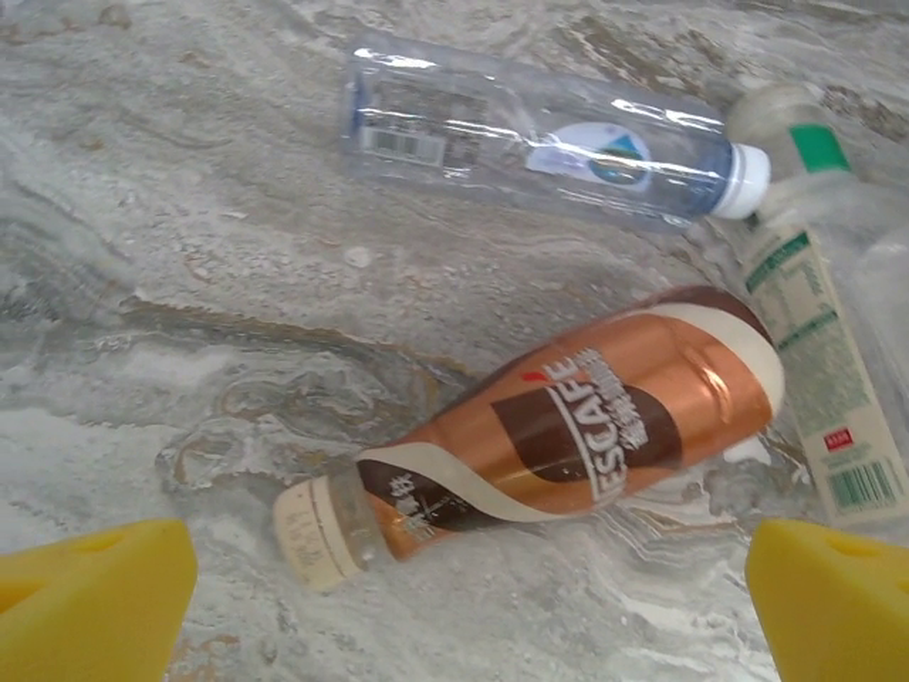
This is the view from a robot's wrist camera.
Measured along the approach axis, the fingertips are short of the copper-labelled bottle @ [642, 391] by 75 millimetres.
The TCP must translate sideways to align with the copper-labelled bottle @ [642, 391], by 52 millimetres right.
